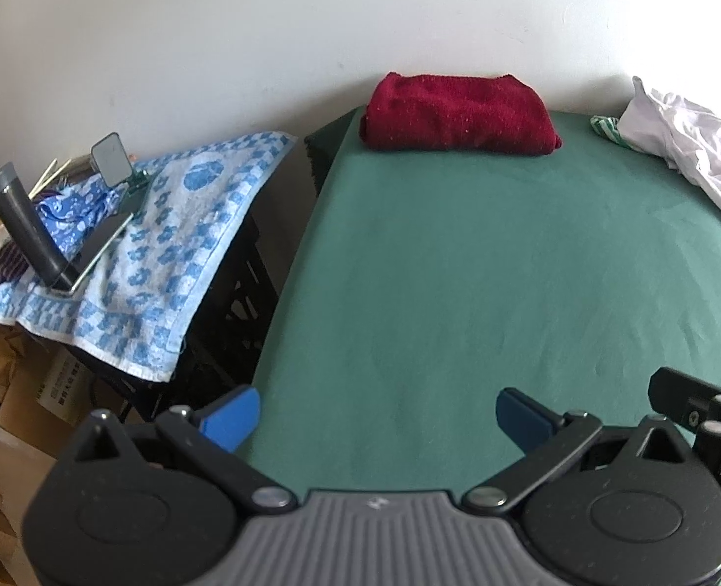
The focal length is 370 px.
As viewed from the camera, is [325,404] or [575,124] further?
[575,124]

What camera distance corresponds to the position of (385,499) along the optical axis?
5.9 centimetres

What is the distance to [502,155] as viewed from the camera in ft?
1.370

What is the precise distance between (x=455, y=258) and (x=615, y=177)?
0.922 feet

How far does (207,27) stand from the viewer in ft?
1.518

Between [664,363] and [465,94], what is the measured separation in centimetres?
40.7

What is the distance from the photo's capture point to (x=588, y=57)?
16.72 inches

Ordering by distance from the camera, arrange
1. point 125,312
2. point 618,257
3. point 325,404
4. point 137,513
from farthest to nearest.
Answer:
point 125,312 > point 618,257 > point 325,404 > point 137,513

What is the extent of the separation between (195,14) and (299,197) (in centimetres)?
43.5

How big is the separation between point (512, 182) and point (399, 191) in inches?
5.15

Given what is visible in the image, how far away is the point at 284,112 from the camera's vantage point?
593 mm

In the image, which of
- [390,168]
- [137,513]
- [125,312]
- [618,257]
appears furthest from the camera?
[390,168]

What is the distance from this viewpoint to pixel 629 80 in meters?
0.427

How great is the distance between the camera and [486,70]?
491 mm

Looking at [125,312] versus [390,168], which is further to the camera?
[390,168]

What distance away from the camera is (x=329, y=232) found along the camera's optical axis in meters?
0.352

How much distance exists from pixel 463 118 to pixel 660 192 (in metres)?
0.284

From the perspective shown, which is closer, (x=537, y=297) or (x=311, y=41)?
(x=537, y=297)

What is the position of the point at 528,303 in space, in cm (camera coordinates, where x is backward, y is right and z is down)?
(-27.0, 13.3, 0.8)

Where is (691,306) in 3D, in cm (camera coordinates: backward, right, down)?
(-23.6, 30.6, 1.0)

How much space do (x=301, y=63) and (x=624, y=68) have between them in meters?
0.556

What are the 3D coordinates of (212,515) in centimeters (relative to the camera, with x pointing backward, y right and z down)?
(-5.2, -2.7, 3.9)

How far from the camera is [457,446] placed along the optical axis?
0.209 meters
